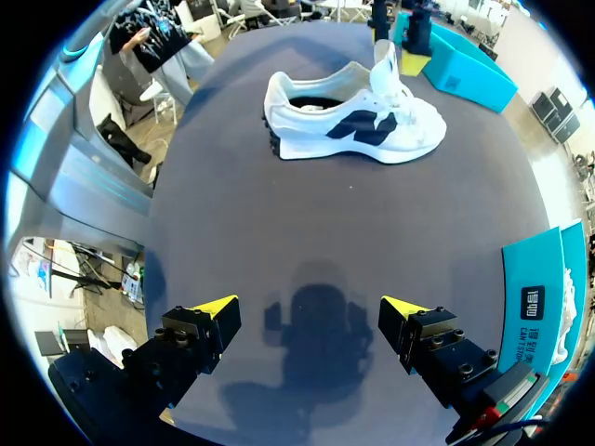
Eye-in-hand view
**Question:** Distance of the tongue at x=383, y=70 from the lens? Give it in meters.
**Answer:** 0.155 m

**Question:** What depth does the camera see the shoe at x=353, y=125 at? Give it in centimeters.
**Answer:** 21.6 cm

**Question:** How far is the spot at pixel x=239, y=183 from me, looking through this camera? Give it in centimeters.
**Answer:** 27.7 cm

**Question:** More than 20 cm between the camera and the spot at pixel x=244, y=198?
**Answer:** yes

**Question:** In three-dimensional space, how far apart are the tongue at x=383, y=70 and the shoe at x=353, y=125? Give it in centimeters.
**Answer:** 8.4 cm

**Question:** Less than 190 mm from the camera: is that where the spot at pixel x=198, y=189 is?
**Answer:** no

